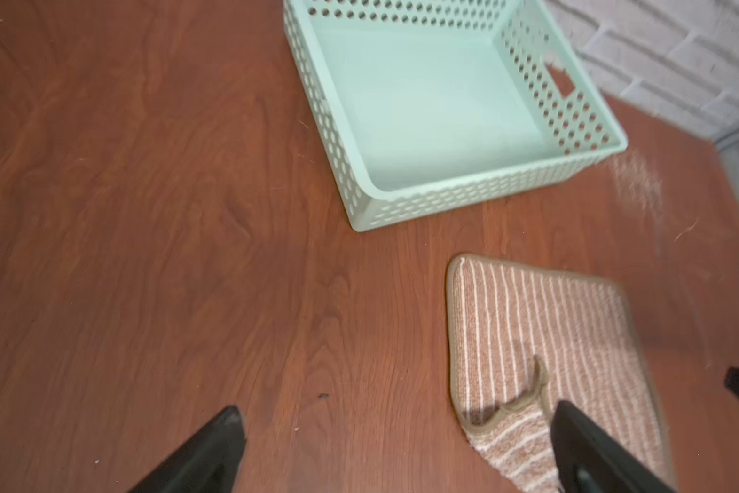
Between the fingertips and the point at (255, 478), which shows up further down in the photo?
The point at (255, 478).
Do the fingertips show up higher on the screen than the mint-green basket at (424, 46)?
No.
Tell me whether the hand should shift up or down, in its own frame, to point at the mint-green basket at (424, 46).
Up.
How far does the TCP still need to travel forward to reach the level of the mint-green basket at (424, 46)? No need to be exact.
Approx. 16 inches.
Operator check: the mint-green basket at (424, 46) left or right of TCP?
Right.
